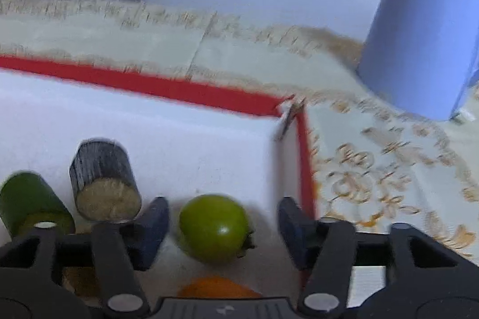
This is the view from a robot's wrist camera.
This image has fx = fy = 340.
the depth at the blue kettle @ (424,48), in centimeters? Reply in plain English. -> From the lens, the blue kettle @ (424,48) is about 32.2 cm away.
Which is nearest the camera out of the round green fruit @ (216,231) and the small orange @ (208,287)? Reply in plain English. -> The nearer to the camera, of the round green fruit @ (216,231) and the small orange @ (208,287), is the small orange.
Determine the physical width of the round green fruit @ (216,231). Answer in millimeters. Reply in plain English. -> The round green fruit @ (216,231) is approximately 33 mm in width.
